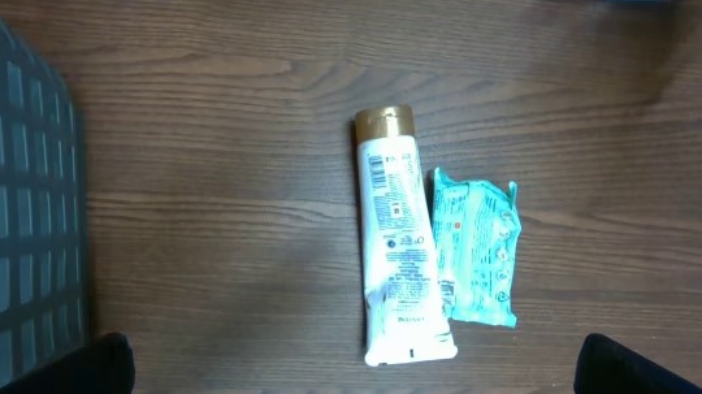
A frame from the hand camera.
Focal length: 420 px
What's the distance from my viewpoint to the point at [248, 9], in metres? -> 0.368 metres
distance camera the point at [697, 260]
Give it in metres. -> 0.412 metres
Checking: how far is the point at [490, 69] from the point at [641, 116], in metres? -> 0.160 metres
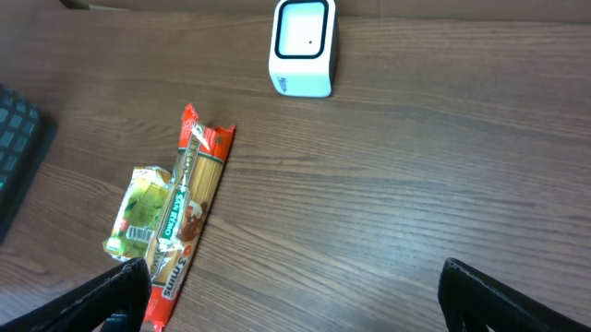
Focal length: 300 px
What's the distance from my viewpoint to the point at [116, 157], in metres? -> 0.534 metres
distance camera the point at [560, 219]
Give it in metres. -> 0.320 metres
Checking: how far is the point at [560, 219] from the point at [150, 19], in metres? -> 0.781 metres
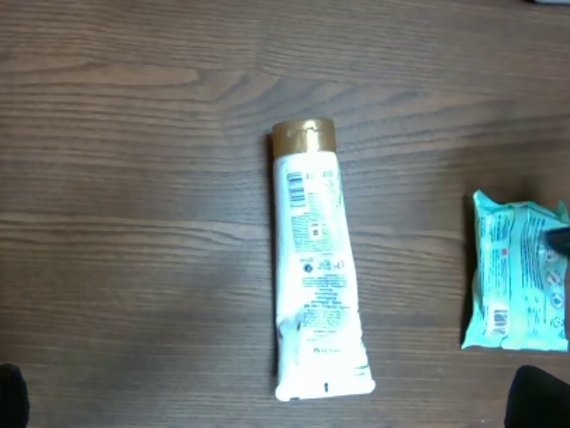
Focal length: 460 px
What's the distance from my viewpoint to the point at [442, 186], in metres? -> 0.399 metres
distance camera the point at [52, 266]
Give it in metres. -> 0.338 metres
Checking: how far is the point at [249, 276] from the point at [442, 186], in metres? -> 0.182 metres
